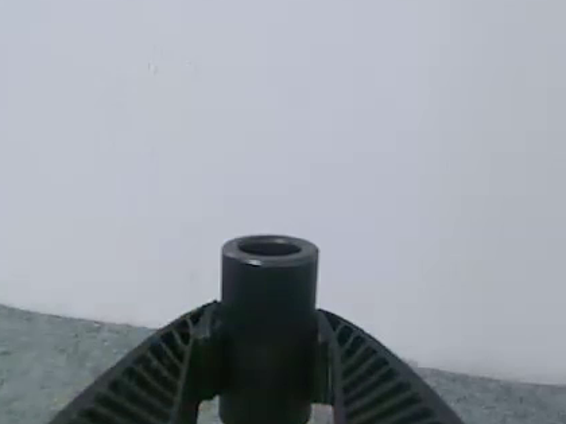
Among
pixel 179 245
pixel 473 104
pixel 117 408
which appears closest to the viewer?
pixel 117 408

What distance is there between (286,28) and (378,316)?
0.682ft

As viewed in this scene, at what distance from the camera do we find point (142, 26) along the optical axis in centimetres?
39.7

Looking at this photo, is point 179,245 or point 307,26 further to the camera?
point 179,245

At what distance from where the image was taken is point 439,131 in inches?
14.77

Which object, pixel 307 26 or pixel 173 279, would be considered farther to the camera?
pixel 173 279

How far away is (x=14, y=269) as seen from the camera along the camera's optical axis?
0.492 m

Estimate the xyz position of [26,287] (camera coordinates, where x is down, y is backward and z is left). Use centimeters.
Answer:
(6.0, -49.5, 20.5)

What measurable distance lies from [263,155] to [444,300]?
159 mm

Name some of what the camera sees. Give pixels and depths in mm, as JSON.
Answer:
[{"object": "black sleeve", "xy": [267, 304], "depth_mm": 113}]

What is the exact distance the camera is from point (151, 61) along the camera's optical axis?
40.4 cm

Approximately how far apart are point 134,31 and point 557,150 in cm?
27.8

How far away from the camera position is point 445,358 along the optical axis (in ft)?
1.409

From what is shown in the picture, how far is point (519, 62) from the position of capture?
13.72 inches

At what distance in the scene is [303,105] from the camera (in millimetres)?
389

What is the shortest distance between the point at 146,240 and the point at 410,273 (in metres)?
0.194

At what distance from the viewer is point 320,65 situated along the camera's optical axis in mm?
378

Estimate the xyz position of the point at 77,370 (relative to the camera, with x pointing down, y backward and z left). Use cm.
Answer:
(10.7, -41.9, 13.9)
